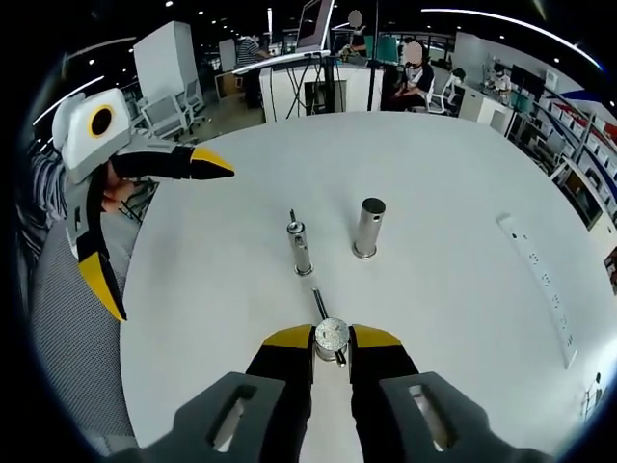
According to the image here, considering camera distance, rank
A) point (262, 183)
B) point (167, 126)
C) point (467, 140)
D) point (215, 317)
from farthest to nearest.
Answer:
1. point (167, 126)
2. point (467, 140)
3. point (262, 183)
4. point (215, 317)

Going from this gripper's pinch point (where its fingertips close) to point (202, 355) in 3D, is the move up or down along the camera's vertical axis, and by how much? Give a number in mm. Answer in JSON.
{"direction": "down", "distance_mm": 50}

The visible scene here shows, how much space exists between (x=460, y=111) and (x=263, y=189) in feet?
11.877

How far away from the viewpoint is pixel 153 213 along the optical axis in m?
0.267

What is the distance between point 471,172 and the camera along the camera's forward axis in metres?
0.314

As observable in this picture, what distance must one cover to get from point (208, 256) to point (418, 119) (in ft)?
2.028

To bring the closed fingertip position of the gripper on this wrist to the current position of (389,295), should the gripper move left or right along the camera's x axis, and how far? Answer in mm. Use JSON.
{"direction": "right", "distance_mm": 61}

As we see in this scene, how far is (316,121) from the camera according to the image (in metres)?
0.442

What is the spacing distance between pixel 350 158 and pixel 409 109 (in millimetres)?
2158

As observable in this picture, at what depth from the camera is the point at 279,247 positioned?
0.218 metres

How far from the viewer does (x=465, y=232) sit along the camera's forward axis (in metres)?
0.222

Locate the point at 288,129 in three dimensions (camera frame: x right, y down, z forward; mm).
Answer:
(-73, -240, 412)

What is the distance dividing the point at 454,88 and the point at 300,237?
3890 mm

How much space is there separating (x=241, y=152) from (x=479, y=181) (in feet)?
1.540

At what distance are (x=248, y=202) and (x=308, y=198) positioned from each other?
3.31 inches

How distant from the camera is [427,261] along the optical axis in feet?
0.657

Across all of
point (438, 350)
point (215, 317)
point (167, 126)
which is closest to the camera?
point (438, 350)

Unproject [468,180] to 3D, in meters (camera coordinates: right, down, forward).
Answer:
(0.270, -0.102, 0.295)

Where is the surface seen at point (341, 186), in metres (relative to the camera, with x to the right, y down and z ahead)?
(0.029, -0.069, 0.278)

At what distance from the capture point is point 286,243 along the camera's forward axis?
22.1cm

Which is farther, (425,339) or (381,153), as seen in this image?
(381,153)

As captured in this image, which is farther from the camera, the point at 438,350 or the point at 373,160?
the point at 373,160

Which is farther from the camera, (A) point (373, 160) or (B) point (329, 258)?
(A) point (373, 160)

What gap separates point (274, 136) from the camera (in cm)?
39.3

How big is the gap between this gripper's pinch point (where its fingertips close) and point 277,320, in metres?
0.063

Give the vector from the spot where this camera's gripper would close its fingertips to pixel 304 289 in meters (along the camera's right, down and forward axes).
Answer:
(-0.020, -0.011, 0.062)

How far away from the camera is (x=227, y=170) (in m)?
0.173
